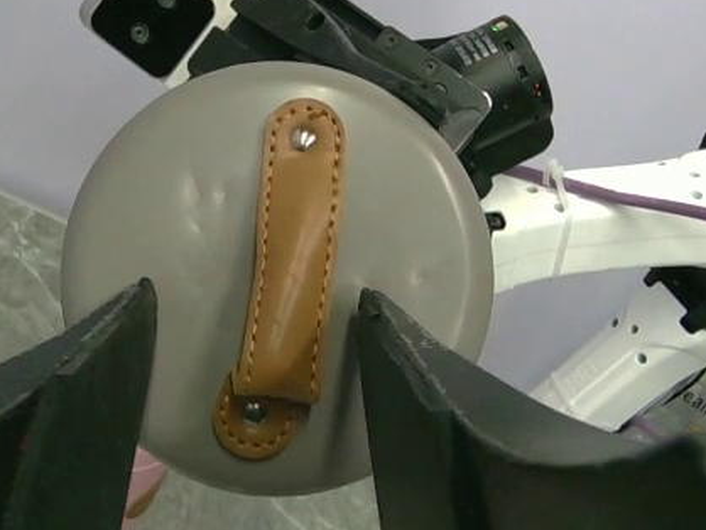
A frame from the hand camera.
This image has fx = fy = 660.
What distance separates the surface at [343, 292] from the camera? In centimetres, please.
About 14.6 centimetres.
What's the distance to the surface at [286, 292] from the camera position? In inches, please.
About 5.4 inches.
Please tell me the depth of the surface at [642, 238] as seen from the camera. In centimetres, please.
About 40.5 centimetres.
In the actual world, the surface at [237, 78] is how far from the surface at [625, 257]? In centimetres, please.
About 32.3 centimetres.
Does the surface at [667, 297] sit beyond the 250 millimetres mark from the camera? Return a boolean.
True
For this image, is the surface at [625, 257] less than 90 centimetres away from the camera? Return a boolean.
True
